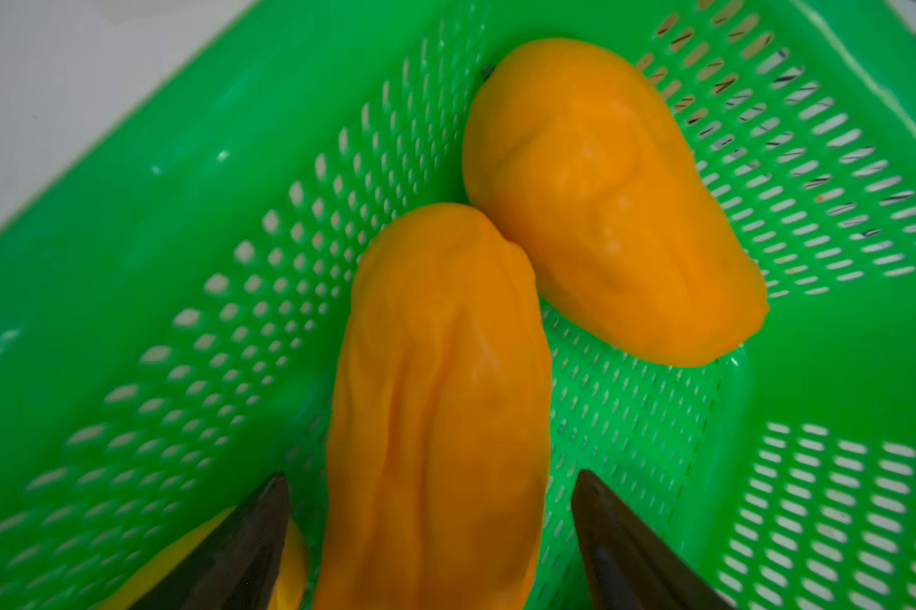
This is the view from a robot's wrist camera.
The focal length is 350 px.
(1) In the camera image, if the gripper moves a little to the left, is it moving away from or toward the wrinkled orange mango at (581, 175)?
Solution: away from
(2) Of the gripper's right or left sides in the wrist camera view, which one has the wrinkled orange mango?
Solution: right
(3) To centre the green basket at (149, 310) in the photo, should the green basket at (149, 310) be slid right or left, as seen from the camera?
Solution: right
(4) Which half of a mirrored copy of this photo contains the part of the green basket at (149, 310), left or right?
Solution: right
